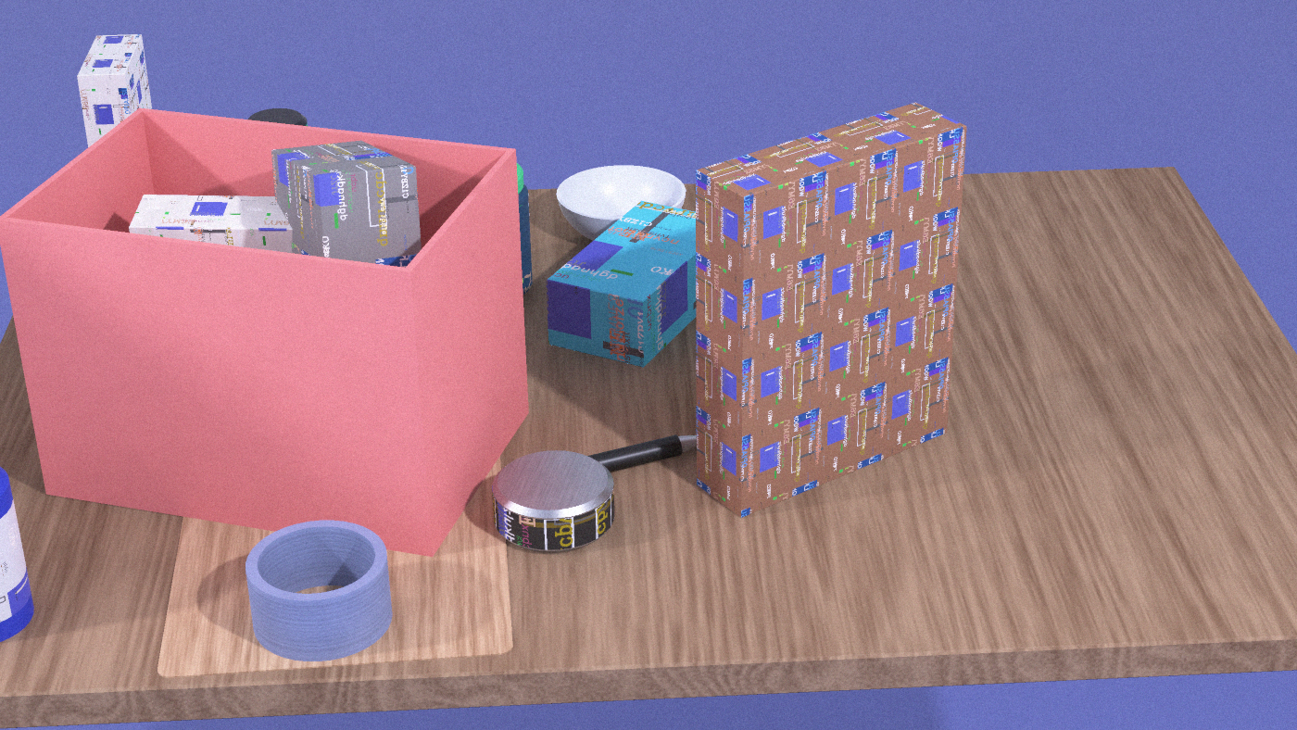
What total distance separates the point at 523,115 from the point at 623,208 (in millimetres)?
2520

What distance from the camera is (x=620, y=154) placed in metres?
4.221

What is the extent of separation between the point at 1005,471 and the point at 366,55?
3379mm

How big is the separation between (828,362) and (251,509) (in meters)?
0.417

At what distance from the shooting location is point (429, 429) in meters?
1.419

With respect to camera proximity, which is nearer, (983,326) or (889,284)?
(889,284)

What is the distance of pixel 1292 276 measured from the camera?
3.722 meters

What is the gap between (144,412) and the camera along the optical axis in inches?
57.84

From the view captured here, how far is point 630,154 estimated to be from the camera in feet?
13.848

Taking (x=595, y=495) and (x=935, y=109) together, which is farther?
(x=935, y=109)

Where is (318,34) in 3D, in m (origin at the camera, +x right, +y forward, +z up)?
(-0.753, 4.826, 0.753)

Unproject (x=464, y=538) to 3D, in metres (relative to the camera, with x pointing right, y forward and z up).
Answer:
(-0.128, 1.476, -0.121)

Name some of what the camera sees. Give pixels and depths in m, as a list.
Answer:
- box (627, 287): 1.675 m

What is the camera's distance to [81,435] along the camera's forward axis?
1496mm

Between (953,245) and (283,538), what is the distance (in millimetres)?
512

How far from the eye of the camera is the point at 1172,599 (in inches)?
55.27

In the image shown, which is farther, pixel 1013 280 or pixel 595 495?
pixel 1013 280

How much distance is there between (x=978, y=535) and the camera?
147.2 cm
